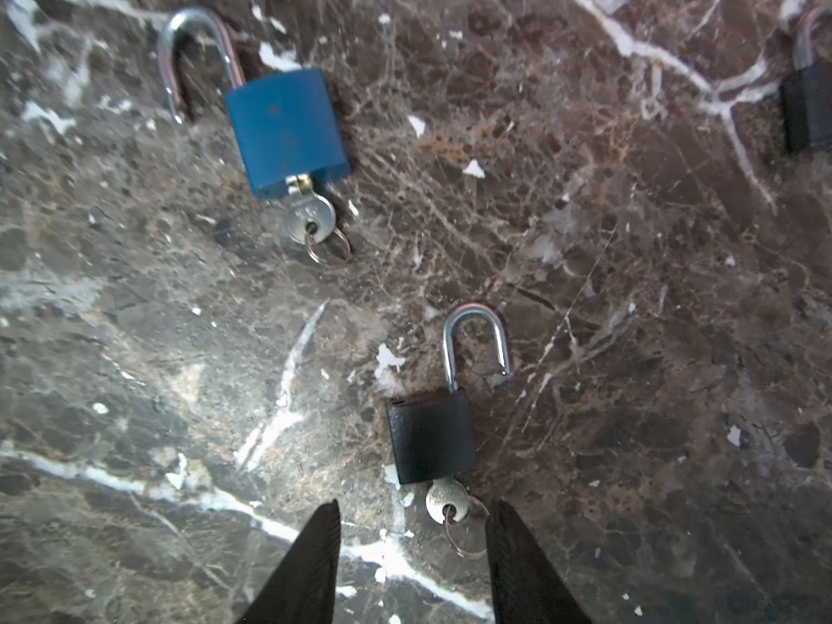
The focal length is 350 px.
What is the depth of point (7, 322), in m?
0.139
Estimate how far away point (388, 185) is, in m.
0.142
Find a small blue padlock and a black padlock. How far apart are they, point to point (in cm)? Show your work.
Small blue padlock: pixel (284, 120), depth ~ 12.6 cm
Black padlock: pixel (829, 118), depth ~ 13.3 cm
Offset in the image plane ~ 20.3 cm
Depth offset = 13.3 - 12.6 = 0.7 cm
Distance = sqrt(offset in the image plane**2 + depth offset**2) = sqrt(20.3**2 + 0.7**2) = 20.3 cm
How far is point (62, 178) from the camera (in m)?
0.138
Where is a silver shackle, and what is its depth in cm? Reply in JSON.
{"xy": [804, 58], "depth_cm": 13.8}
